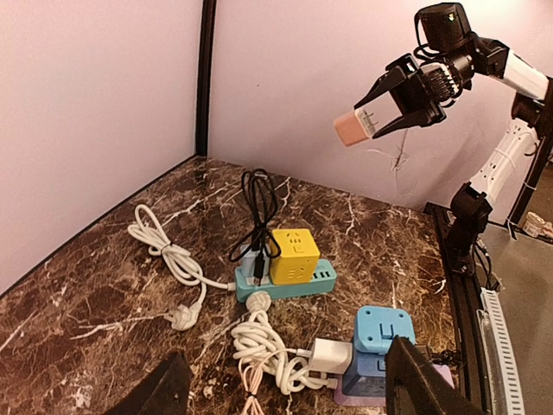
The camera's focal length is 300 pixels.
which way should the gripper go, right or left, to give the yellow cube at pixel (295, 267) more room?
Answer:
left
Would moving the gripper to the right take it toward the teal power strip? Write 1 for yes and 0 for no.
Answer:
1
